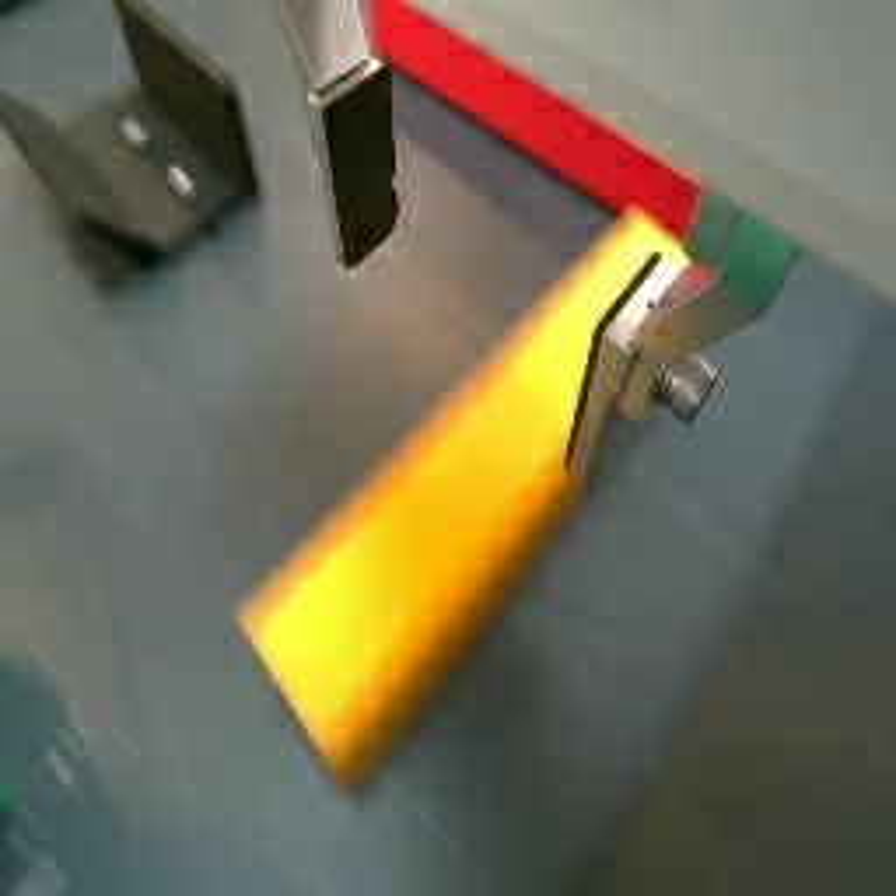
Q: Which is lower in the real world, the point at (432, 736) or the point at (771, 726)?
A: The point at (432, 736) is lower.
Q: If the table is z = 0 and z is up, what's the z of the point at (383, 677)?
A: Its height is 4cm.
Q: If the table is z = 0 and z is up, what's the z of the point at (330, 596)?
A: It's 4cm up.
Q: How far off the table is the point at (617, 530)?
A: It's 0cm up.
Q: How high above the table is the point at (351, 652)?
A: It's 4cm up.
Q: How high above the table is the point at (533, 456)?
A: Its height is 4cm.
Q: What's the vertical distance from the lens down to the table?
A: The camera is at 18cm.
